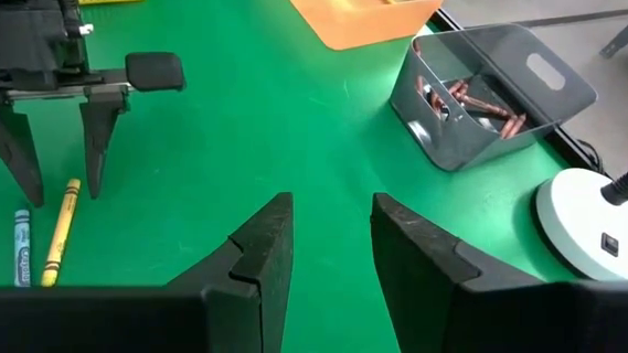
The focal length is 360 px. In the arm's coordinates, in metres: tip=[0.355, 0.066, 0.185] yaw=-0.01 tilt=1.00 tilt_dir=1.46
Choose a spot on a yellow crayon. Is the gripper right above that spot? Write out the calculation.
Yellow crayon: pixel (51, 269)
Going straight down, the gripper lands at: (278, 329)
Offset right in the image ≈ -0.163 m
Offset up in the image ≈ 0.030 m
Image right, in the arm's axes = (cos(yaw), sin(yaw)) = (cos(-0.01), sin(-0.01)) = (1.000, -0.010)
Image up, in the arm's axes = (-sin(yaw), cos(yaw)) = (0.010, 1.000)
Move = offset right × image right + offset up × image up = -0.163 × (1.000, -0.010) + 0.030 × (0.010, 1.000) = (-0.163, 0.032) m
Target = tip + move = (0.355, 0.066) + (-0.163, 0.032) = (0.192, 0.098) m
Distance to move = √((-0.163)² + 0.032²) = 0.166 m
Lined up (within 0.02 m)? 0.166 ≥ 0.02, so no
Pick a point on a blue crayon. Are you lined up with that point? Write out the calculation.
Blue crayon: pixel (22, 215)
Going straight down, the gripper lands at: (278, 329)
Offset right in the image ≈ -0.200 m
Offset up in the image ≈ 0.070 m
Image right, in the arm's axes = (cos(yaw), sin(yaw)) = (cos(-0.01), sin(-0.01)) = (1.000, -0.010)
Image up, in the arm's axes = (-sin(yaw), cos(yaw)) = (0.010, 1.000)
Move = offset right × image right + offset up × image up = -0.200 × (1.000, -0.010) + 0.070 × (0.010, 1.000) = (-0.199, 0.072) m
Target = tip + move = (0.355, 0.066) + (-0.199, 0.072) = (0.156, 0.138) m
Distance to move = √((-0.199)² + 0.072²) = 0.212 m
Lined up (within 0.02 m)? 0.212 ≥ 0.02, so no
